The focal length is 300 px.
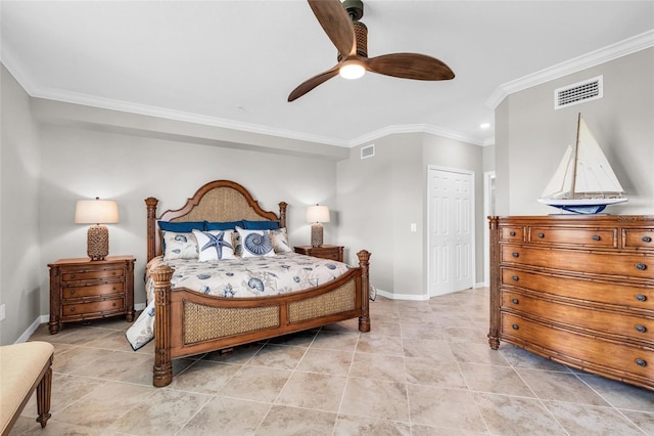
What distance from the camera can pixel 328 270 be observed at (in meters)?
3.17

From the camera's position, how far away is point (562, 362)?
2.31m

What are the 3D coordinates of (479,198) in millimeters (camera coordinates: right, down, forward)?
(2660, -347, 5254)

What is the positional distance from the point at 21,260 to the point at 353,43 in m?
3.77

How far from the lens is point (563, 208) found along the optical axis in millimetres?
2473

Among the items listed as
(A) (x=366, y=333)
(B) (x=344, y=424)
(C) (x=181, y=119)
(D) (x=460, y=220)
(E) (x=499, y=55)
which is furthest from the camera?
(D) (x=460, y=220)

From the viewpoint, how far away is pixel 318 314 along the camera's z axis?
304cm

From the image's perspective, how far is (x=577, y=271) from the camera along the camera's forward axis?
7.50 ft

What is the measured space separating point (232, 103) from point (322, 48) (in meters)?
1.62

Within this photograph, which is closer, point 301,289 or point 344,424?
point 344,424

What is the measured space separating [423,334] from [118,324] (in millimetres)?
3471

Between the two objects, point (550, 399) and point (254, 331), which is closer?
point (550, 399)

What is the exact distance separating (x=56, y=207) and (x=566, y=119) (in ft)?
18.4

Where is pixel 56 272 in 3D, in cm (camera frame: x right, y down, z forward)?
(-289, 59, 323)

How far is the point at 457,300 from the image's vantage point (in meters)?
4.52

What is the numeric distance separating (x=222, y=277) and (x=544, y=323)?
2.70 meters

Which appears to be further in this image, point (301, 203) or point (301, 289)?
point (301, 203)

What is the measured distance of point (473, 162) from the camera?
17.1ft

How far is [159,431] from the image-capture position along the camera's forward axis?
69.2 inches

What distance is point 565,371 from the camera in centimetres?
245

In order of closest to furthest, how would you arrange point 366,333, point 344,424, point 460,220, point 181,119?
point 344,424
point 366,333
point 181,119
point 460,220

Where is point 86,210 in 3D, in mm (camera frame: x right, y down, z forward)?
(-2748, -88, 3445)

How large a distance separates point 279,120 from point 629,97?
12.0 feet
